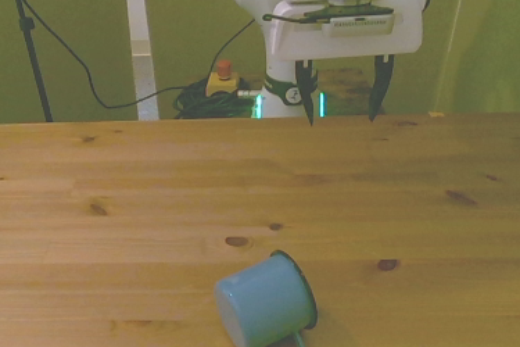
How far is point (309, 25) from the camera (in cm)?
70.4
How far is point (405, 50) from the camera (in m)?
0.72
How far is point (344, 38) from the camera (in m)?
0.71
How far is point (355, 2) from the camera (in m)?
0.66
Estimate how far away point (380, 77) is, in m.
0.74
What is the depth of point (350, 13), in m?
0.68
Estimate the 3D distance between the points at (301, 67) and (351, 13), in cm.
9.5
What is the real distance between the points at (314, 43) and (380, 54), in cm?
9.4
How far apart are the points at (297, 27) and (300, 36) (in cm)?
1.3
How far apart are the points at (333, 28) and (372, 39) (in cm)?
5.4
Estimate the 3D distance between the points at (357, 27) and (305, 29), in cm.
6.6
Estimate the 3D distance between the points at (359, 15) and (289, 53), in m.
0.10
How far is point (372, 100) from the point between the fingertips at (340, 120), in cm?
5.2
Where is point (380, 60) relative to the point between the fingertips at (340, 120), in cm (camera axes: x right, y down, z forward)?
4.1, -7.6, -5.1
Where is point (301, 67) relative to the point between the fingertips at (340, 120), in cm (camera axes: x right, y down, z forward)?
-6.3, -6.7, -4.7
